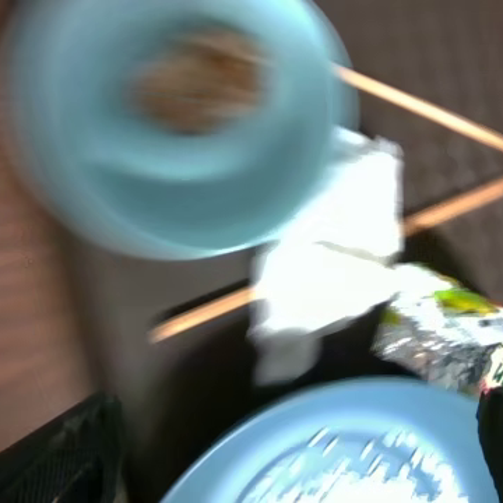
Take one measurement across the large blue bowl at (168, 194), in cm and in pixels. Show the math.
True span: about 14.6 cm
Edges: (7, 129), (333, 129)
Span in pixels = 333 - 7 = 326 px
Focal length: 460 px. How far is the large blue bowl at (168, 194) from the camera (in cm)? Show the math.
Depth = focal length * true span / span in pixels = 460 * 14.6 / 326 = 20.6 cm
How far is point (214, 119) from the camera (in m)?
0.21
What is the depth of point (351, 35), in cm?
23.8
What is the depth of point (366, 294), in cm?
21.4
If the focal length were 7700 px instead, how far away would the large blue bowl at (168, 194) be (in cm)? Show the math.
Depth = focal length * true span / span in pixels = 7700 * 14.6 / 326 = 344.8 cm
